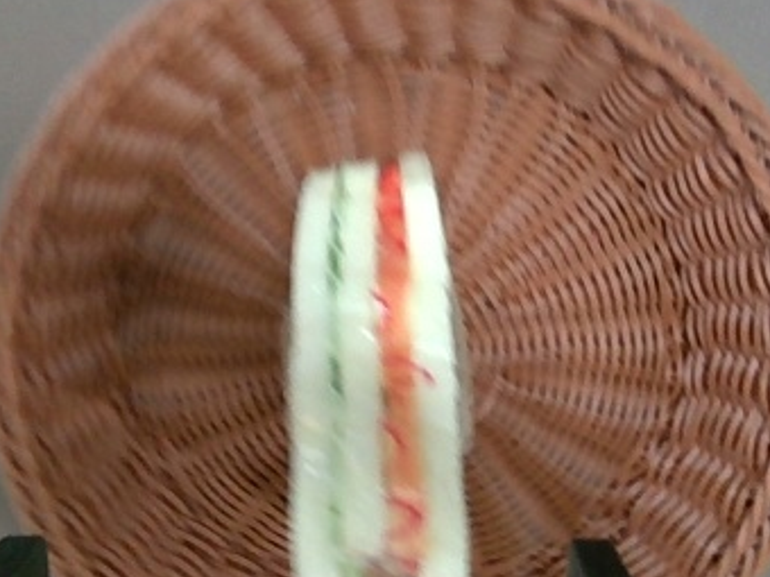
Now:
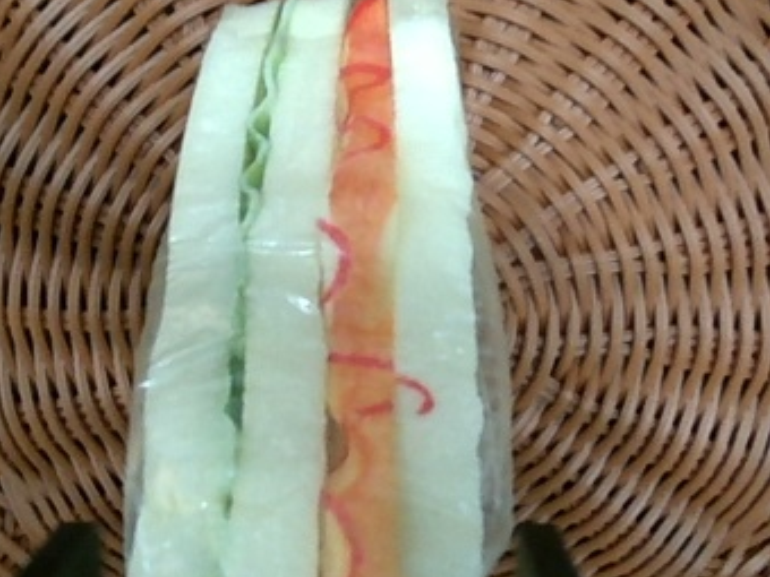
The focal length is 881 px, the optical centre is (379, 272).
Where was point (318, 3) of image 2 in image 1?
[360, 170]
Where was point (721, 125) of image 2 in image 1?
[591, 227]
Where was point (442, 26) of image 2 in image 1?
[430, 186]
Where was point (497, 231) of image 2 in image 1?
[465, 292]
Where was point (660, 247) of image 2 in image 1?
[559, 298]
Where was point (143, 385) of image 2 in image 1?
[292, 375]
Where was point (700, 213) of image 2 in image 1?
[582, 278]
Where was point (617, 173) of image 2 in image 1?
[531, 256]
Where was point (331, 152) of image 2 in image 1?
[375, 255]
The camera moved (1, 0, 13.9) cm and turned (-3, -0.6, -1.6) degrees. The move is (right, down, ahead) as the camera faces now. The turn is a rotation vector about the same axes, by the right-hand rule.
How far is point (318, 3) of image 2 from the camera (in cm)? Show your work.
Same point in image 1: (360, 170)
Lens distortion: small
Without the rotation = (360, 170) rotated by (3, 0.6, 1.6) degrees = (373, 123)
Disparity in y = 123 - 3 = 120 px
Pixels from centre = 123 - 272 = -149 px
Depth = (focal length · move down - pixels from centre · move ahead) / disparity = (881 · 0 - (-149) · 13.9) / 120 = (0 - (-2071.1)) / 120 = 2071.1 / 120 = 17.3 cm
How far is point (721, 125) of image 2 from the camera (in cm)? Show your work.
Same point in image 1: (591, 227)
Lens distortion: small
Without the rotation = (591, 227) rotated by (3, 0.6, 1.6) degrees = (603, 187)
Disparity in x = 603 - 721 = -118 px
Pixels from centre = 603 - 379 = 224 px
Depth = (focal length · move right - pixels from centre · move ahead) / disparity = (881 · 1 - 224 · 13.9) / (-118) = (881 - 3113.6) / (-118) = -2232.6 / (-118) = 18.9 cm
